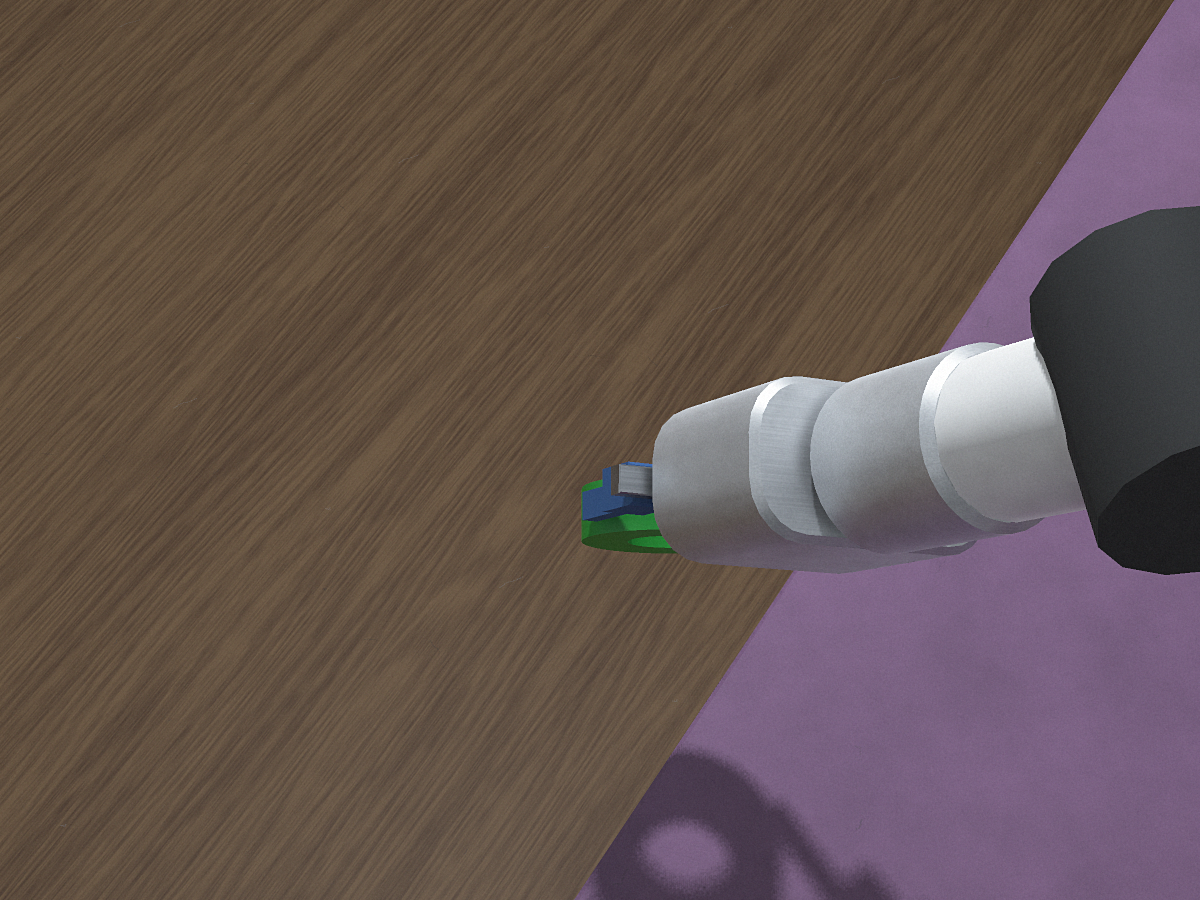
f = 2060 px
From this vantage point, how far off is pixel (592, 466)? about 1.89 meters
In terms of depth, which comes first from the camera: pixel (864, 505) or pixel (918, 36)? pixel (864, 505)
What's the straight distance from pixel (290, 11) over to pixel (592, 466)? about 0.68 meters
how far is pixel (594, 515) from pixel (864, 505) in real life about 0.13 meters
